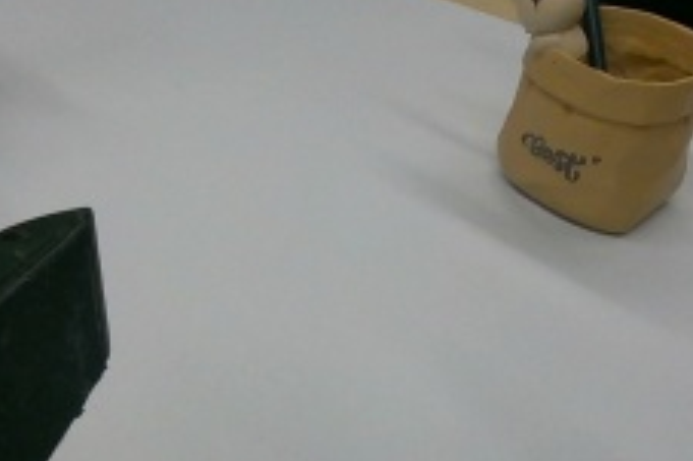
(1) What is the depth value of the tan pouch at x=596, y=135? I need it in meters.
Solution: I'd estimate 0.269 m.
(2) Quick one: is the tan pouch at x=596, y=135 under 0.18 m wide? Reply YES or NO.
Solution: YES.
